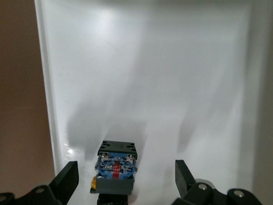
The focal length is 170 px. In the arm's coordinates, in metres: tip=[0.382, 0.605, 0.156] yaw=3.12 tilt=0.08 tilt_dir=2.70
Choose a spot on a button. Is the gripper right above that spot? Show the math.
Button: at (116, 166)
Going straight down, the gripper lands at: (126, 163)
Gap right in the picture ~ -0.009 m
Gap up in the picture ~ 0.006 m
Picture right, in the arm's axes = (cos(yaw), sin(yaw)) = (cos(3.12), sin(3.12)) = (-1.000, 0.022)
Picture up, in the arm's axes = (-sin(yaw), cos(yaw)) = (-0.022, -1.000)
Move = gap right * picture right + gap up * picture up = -0.009 * (-1.000, 0.022) + 0.006 * (-0.022, -1.000) = (0.009, -0.006) m
Goal = tip + move = (0.382, 0.605) + (0.009, -0.006) = (0.391, 0.599) m
Length of the move = sqrt(0.009**2 + (-0.006)**2) = 0.011 m
Lined up (within 0.02 m)? 0.011 < 0.02, so yes
